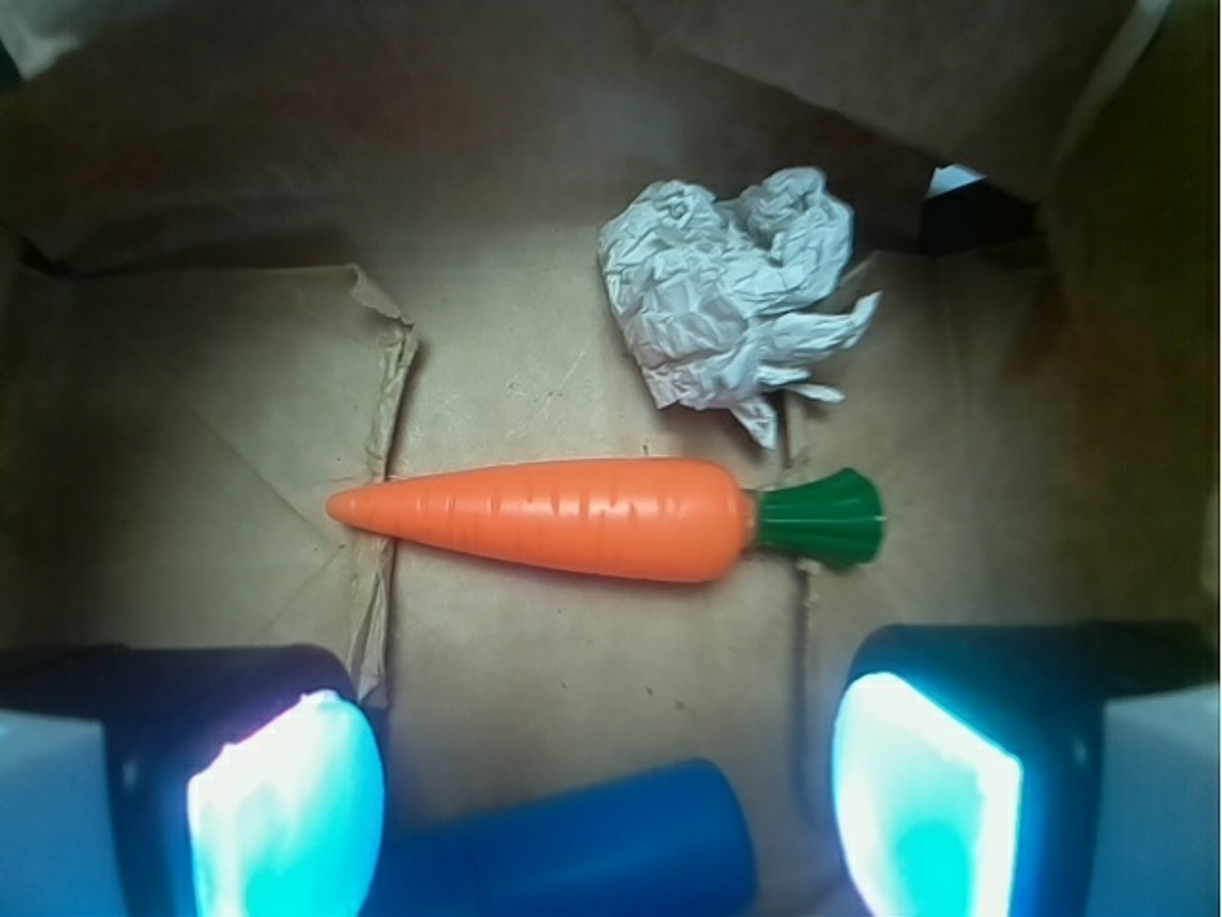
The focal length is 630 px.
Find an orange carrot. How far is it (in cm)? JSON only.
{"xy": [554, 522], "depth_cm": 14.1}
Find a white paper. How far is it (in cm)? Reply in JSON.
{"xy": [726, 306], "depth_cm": 12.3}
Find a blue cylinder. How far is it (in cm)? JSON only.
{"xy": [573, 849], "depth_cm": 12.6}
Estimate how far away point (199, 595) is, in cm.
14.9
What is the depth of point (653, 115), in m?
0.153
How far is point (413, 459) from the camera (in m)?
0.160
